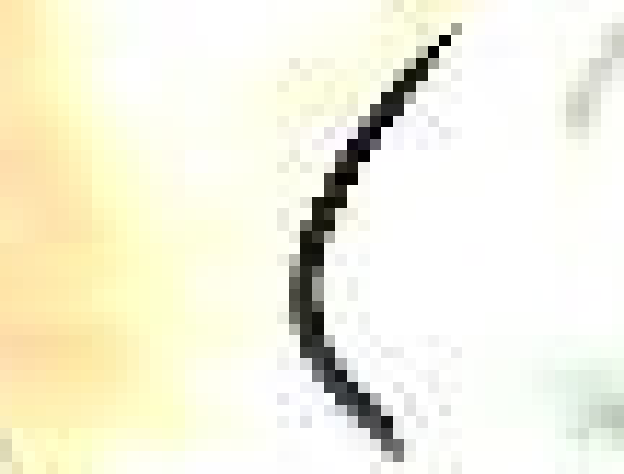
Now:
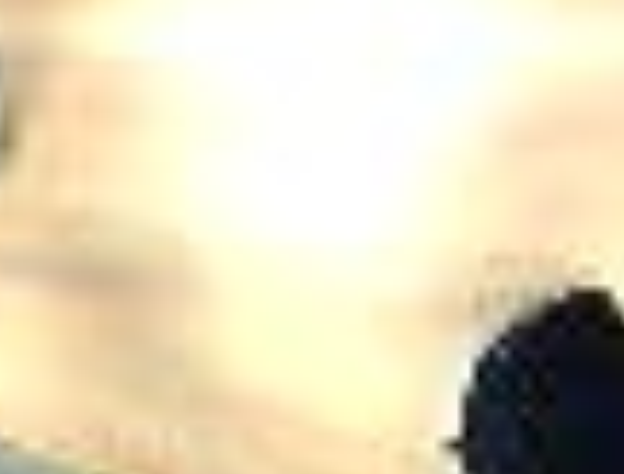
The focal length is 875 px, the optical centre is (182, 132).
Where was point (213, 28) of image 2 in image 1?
[263, 467]
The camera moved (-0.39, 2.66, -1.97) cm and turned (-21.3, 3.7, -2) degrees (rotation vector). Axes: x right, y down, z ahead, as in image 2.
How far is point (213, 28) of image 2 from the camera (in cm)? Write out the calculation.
Match in image 1: (263, 467)
Lens distortion: too large to triangulate
Depth by eye ≈ 21.1 cm
